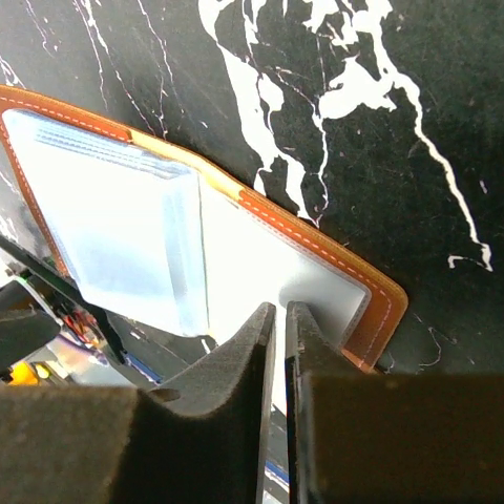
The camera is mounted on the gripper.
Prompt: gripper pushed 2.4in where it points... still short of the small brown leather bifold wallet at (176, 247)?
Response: no

